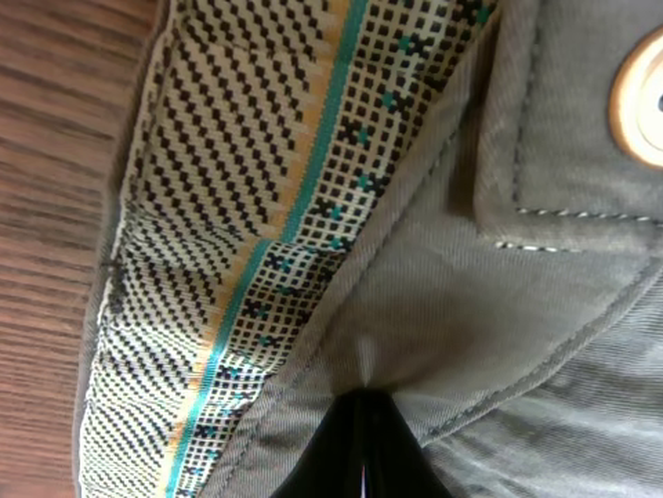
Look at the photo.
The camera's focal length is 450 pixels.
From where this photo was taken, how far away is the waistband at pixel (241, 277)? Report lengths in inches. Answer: It's 3.1 inches away.
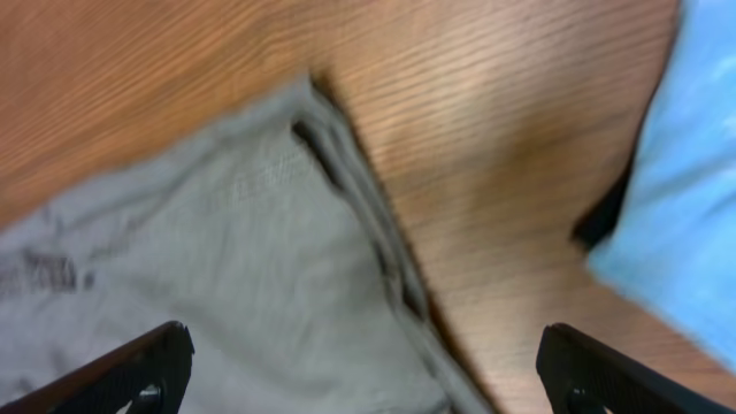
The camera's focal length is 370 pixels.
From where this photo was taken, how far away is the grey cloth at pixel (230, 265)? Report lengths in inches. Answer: It's 9.8 inches away.
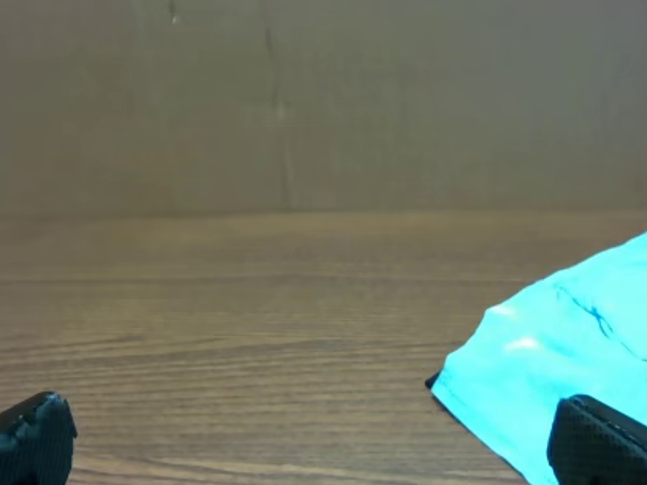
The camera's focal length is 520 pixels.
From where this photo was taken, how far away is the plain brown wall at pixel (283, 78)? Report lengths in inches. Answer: It's 22.2 inches away.
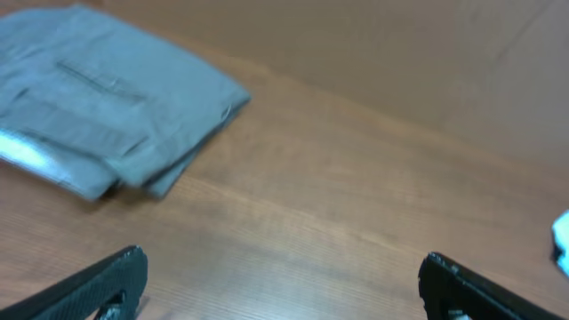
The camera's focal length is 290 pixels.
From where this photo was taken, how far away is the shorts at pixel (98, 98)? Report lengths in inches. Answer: It's 13.5 inches away.
